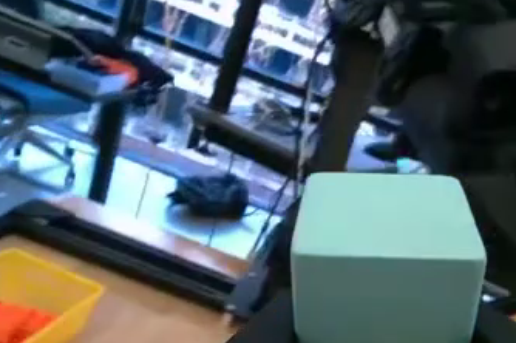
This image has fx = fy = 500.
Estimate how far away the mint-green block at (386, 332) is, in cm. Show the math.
Physical size ≈ 3.0 cm
Edges: (295, 330), (471, 335)
Size in pixels = √((471 - 295)² + (335 - 330)²) = 176 px
Depth = focal length · physical size / size in pixels = 500 · 3.0 / 176 = 8.5 cm
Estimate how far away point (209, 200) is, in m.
3.068
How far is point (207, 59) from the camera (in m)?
3.345
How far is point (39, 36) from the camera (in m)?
1.773
